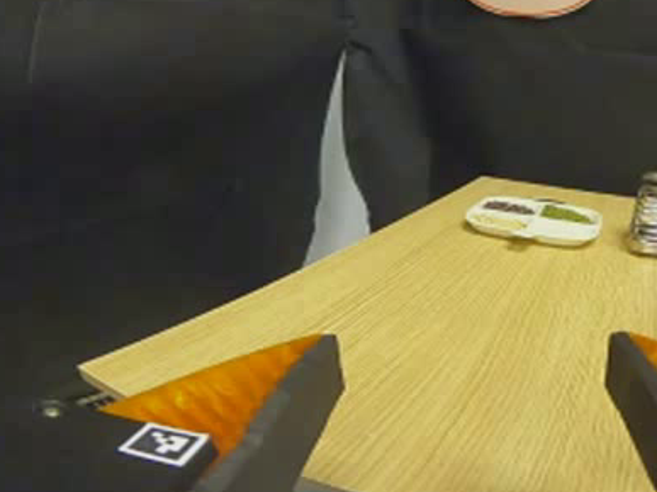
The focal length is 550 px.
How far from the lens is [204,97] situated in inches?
34.19

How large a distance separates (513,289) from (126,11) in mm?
675

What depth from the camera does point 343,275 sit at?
20.16 inches

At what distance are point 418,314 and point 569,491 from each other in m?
0.225

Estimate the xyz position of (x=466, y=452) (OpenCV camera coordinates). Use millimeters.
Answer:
(67, 133, 277)

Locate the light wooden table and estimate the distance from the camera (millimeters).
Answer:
(482, 360), 369 millimeters

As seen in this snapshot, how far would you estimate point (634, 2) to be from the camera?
28.55 inches

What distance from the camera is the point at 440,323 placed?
424 mm

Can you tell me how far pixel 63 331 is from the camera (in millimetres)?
796

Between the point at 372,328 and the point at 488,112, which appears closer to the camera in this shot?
the point at 372,328

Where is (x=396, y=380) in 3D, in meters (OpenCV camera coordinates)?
(0.040, 0.102, 0.349)

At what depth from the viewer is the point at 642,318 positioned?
1.345 feet

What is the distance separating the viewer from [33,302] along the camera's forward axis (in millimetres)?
742

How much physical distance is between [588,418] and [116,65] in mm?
748

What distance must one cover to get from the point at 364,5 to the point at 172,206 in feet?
2.025

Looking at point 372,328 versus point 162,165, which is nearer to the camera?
point 372,328

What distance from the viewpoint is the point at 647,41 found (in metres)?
0.740

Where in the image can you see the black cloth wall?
(24, 21)

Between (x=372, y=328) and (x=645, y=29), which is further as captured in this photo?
(x=645, y=29)

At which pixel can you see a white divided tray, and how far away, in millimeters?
(537, 214), 668 millimeters
